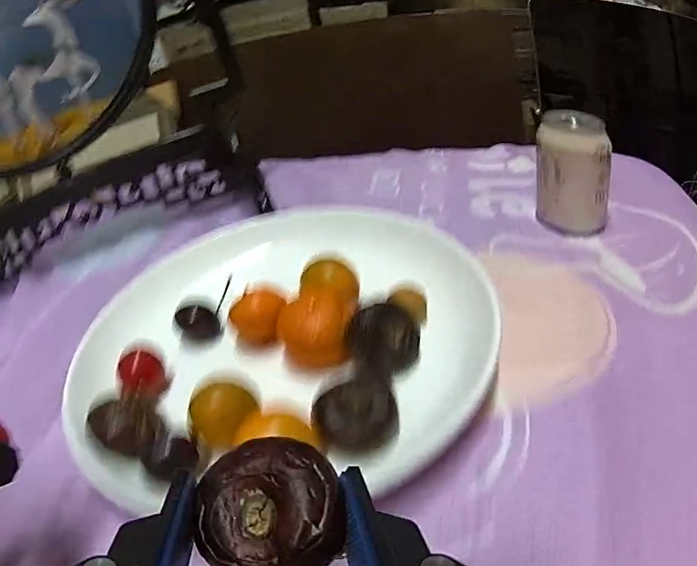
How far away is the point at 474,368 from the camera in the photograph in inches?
8.37

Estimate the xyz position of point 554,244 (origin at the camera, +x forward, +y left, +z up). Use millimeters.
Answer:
(343, -164, 36)

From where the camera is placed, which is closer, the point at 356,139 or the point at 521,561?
the point at 521,561

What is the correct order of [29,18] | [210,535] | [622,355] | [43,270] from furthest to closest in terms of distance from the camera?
1. [43,270]
2. [29,18]
3. [622,355]
4. [210,535]

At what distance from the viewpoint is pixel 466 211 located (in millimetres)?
404

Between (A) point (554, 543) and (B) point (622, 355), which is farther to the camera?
(B) point (622, 355)

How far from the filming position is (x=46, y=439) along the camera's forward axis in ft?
0.79

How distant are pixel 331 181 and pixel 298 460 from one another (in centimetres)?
42.2

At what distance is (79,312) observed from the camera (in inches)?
14.61

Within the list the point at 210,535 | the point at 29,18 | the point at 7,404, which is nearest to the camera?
the point at 210,535

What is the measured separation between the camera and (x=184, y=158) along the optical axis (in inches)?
17.56

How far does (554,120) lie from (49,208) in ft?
1.61

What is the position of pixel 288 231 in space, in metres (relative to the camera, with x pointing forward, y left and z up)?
(0.354, 0.045, 0.040)

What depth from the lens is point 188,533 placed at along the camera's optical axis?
9.1 cm

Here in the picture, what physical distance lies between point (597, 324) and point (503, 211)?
0.16m

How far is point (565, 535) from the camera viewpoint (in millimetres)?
159

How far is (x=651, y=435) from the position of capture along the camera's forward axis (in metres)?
0.19

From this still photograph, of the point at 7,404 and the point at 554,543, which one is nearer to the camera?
the point at 554,543

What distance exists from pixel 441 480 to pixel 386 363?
65mm

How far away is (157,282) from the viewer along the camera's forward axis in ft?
1.07

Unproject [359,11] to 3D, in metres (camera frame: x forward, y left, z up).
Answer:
(0.969, -0.051, 0.649)

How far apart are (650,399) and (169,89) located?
1.17 metres

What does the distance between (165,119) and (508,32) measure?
848 millimetres
